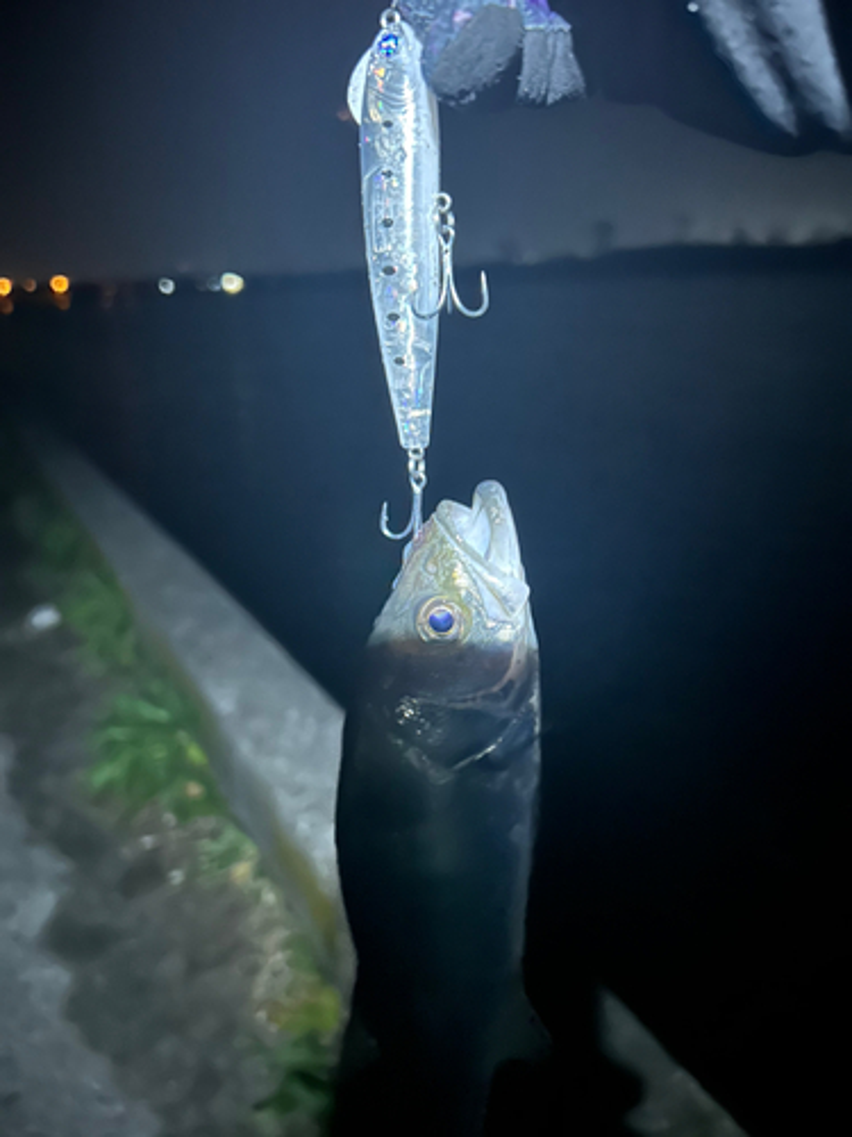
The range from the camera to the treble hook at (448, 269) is 28.9cm.
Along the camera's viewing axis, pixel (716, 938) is 42.5cm out.
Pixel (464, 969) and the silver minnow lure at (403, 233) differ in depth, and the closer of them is the silver minnow lure at (403, 233).
